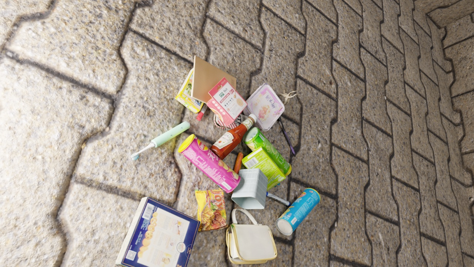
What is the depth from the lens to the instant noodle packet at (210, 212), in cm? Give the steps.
Edge pixels: (209, 190), (212, 229)
Physical span parallel to the image plane ≈ 12.3 cm
Apparent span = √((212 − 209)² + (229 − 190)²) = 39 px
Focal length ≈ 340 px
Depth = focal length × physical span / apparent span = 340 × 12.3 / 39 = 107.2 cm
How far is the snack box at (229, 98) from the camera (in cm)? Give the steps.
Edge pixels: (213, 87), (238, 116)
Physical span parallel to the image plane ≈ 12.9 cm
Apparent span = √((238 − 213)² + (116 − 87)²) = 38 px
Depth = focal length × physical span / apparent span = 340 × 12.9 / 38 = 115.4 cm
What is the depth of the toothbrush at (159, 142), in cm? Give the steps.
Edge pixels: (130, 157), (189, 123)
Physical span parallel to the image plane ≈ 20.4 cm
Apparent span = √((189 − 130)² + (157 − 123)²) = 68 px
Depth = focal length × physical span / apparent span = 340 × 20.4 / 68 = 102.0 cm
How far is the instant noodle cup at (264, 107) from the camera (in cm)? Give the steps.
Edge pixels: (270, 86), (245, 114)
Physical span parallel to the image plane ≈ 14.4 cm
Apparent span = √((270 − 245)² + (114 − 86)²) = 38 px
Depth = focal length × physical span / apparent span = 340 × 14.4 / 38 = 128.8 cm
